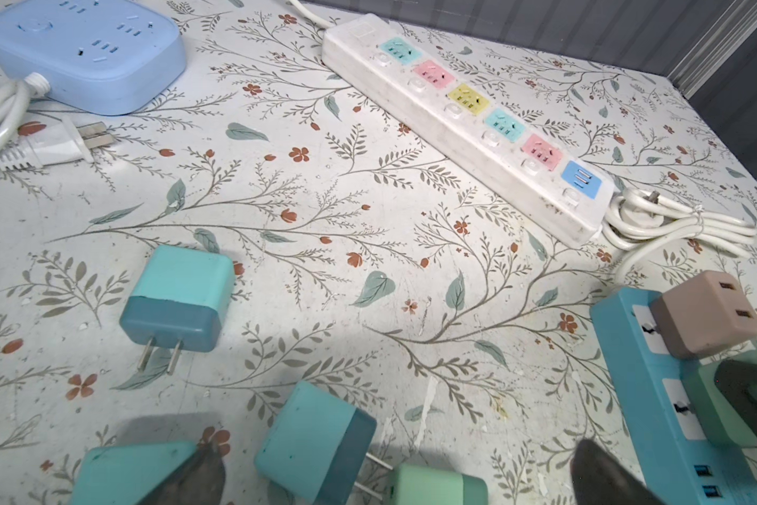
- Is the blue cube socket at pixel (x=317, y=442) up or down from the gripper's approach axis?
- Down
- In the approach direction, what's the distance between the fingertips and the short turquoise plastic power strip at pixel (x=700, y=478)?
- Roughly 6.5 centimeters
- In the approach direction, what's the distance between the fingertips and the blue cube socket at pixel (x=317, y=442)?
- Roughly 5.0 centimeters
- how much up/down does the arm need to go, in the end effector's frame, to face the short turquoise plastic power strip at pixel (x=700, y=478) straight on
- Down 10.7 centimeters
